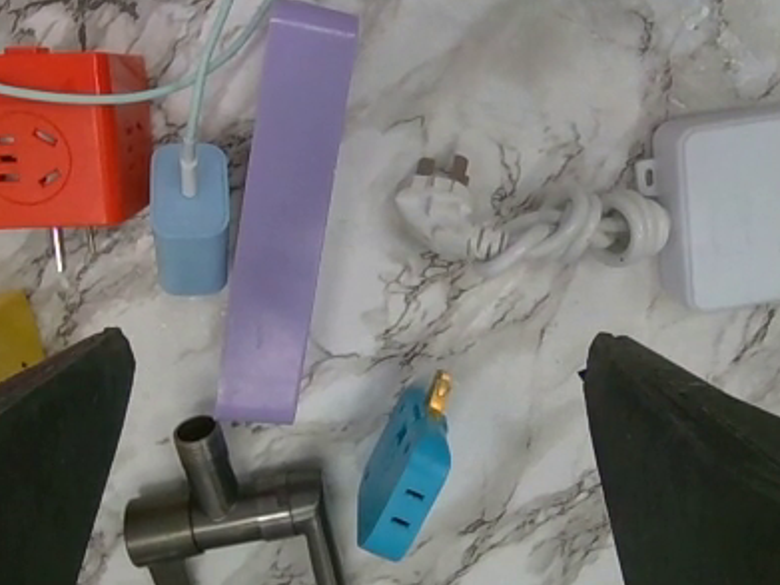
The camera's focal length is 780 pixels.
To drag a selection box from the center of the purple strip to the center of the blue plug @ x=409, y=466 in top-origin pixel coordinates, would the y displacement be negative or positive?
positive
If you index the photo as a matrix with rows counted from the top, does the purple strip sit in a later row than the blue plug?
no
